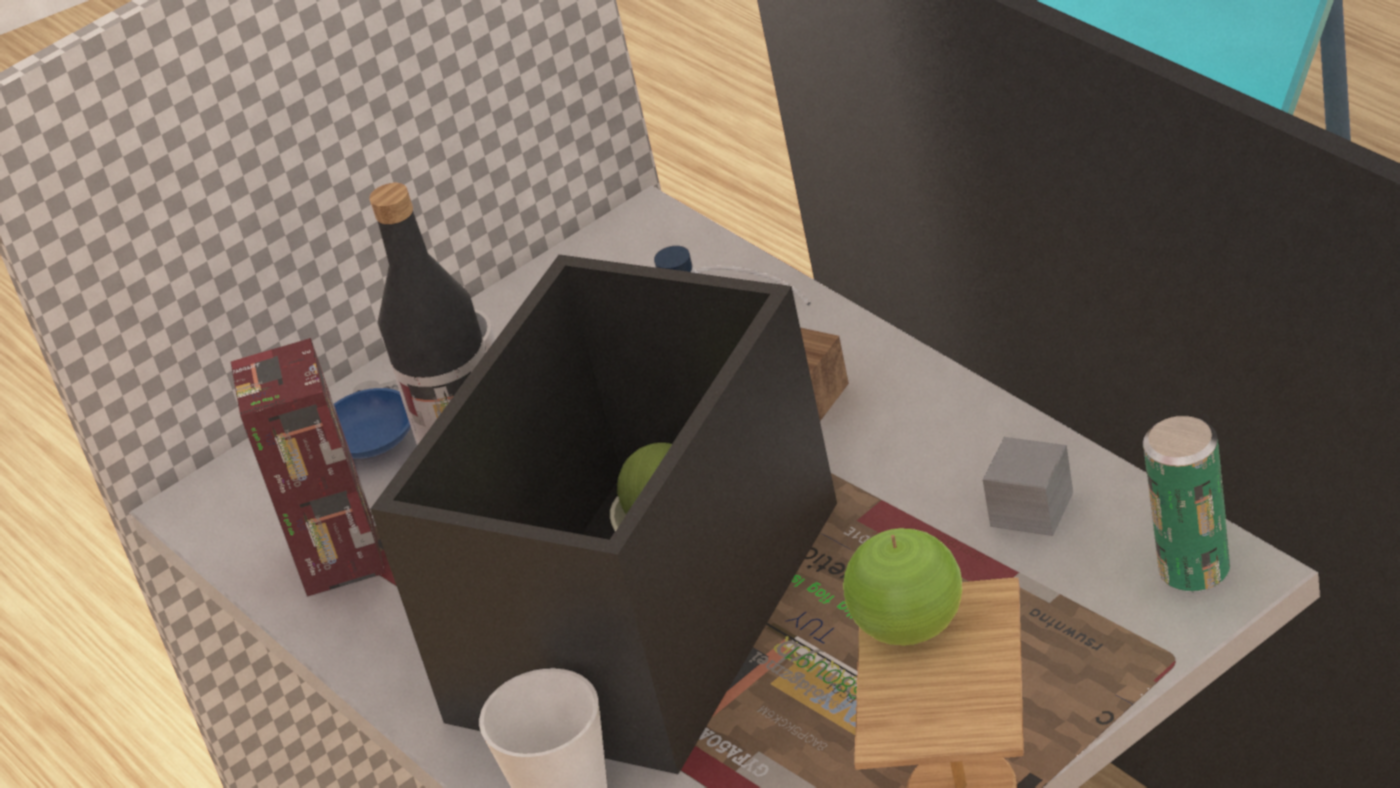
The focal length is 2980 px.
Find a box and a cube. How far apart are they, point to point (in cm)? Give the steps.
Box: at (307, 466), depth ≈ 231.4 cm
Cube: at (1028, 486), depth ≈ 226.0 cm
Gap in the image plane ≈ 55.5 cm
Depth gap = 231.4 - 226.0 = 5.4 cm
Total distance = √(gap in the image plane² + depth gap²) = √(55.5² + 5.4²) = 55.8 cm
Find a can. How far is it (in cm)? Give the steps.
Position in the image: (1187, 503)
Edge pixels: (1151, 507), (1223, 500)
Span in pixels = √((1223 - 1151)² + (507 - 500)²) = 72 px
Actual span ≈ 5.2 cm
Depth = focal length × actual span / span in pixels = 2980 × 5.2 / 72 = 215.2 cm
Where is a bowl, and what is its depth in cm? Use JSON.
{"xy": [372, 421], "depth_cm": 254.7}
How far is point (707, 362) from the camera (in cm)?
229.9
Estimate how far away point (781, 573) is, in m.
2.281
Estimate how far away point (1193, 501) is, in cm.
214.9
